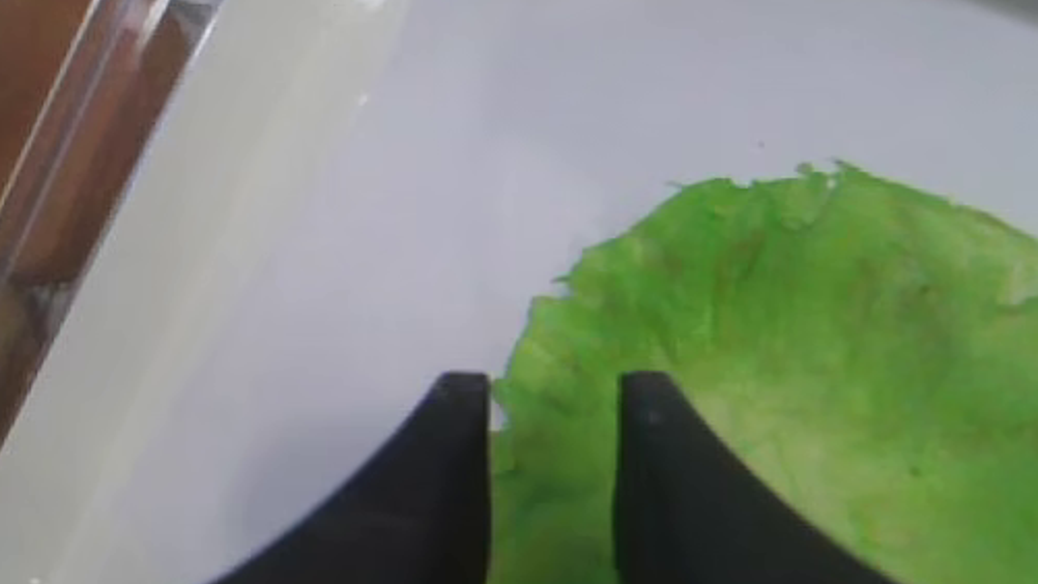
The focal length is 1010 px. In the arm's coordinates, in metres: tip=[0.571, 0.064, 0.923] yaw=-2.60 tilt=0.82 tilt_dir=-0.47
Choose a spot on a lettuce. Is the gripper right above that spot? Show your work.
Lettuce: pixel (902, 355)
Where the gripper would land: (757, 481)
Error right in the image ≈ 0.035 m
Error up in the image ≈ 0.015 m
Image right, in the arm's axes = (cos(yaw), sin(yaw)) = (cos(-2.60), sin(-2.60)) = (-0.857, -0.516)
Image up, in the arm's axes = (-sin(yaw), cos(yaw)) = (0.516, -0.857)
Move = error right · image right + error up · image up = 0.035 · (-0.857, -0.516) + 0.015 · (0.516, -0.857) = (-0.022, -0.031) m
New position = tip + move = (0.571, 0.064) + (-0.022, -0.031) = (0.549, 0.033) m
Distance to move = √((-0.022)² + (-0.031)²) = 0.038 m
Lined up (within 0.02 m)? 0.038 ≥ 0.02, so no
